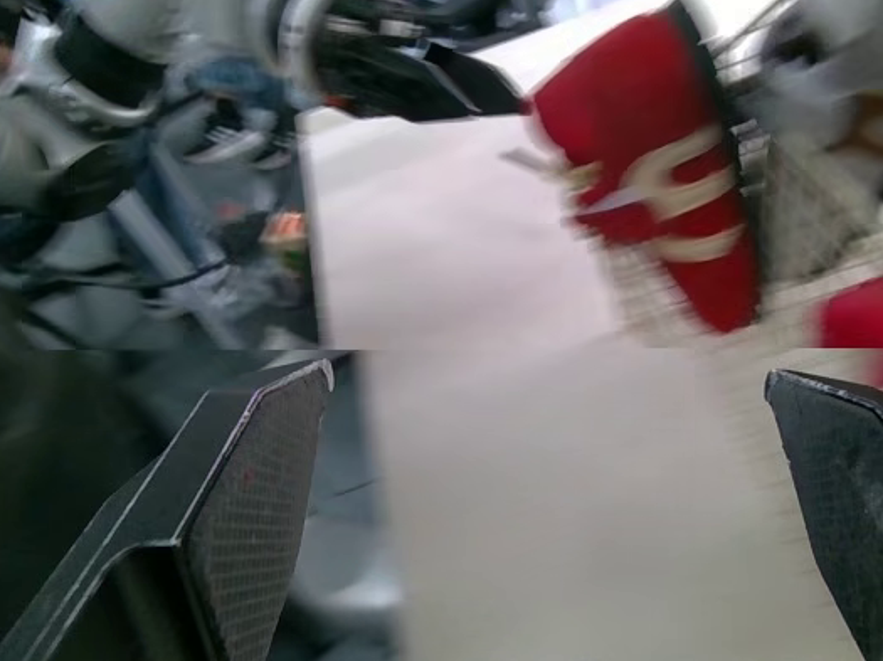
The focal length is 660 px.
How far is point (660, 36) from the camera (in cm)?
21.8
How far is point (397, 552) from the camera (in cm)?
33.4
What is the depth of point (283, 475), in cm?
8.2
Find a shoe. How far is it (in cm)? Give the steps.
Location: (634, 113)
Opposite edges: (578, 223), (737, 150)
Apparent size = sqrt((737 - 578)^2 + (223 - 150)^2) = 175 px
Actual size: about 6.4 cm
Distance = focal length * actual size / apparent size = 660 * 6.4 / 175 = 24.1 cm
